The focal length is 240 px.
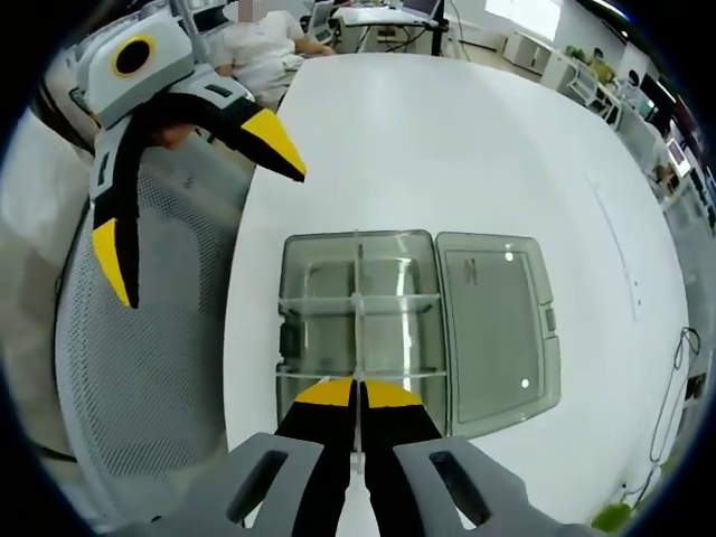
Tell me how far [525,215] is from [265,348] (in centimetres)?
32.2

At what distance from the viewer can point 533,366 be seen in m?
0.15

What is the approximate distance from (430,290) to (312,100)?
389 mm

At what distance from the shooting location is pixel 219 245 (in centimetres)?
27.8

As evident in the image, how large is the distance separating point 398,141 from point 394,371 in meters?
0.28

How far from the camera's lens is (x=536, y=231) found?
0.731 feet

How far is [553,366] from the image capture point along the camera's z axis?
5.74 inches

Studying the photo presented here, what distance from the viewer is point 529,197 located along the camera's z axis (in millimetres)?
240

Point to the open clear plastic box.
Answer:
(326, 337)

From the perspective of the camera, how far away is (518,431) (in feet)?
0.50

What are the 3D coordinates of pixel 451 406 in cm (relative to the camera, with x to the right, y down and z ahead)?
(6.4, 9.2, 13.7)

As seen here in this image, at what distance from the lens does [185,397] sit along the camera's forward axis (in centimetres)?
18.2

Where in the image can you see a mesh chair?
(147,370)

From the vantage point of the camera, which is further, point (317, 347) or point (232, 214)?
point (232, 214)

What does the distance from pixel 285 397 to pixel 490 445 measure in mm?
189

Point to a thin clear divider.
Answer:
(358, 337)

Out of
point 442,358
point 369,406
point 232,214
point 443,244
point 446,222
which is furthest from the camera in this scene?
point 232,214

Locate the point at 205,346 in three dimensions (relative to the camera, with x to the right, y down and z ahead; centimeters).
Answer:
(-18.6, 8.8, 23.3)

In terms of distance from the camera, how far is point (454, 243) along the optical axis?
18.6 centimetres

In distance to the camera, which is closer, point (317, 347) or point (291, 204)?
point (317, 347)
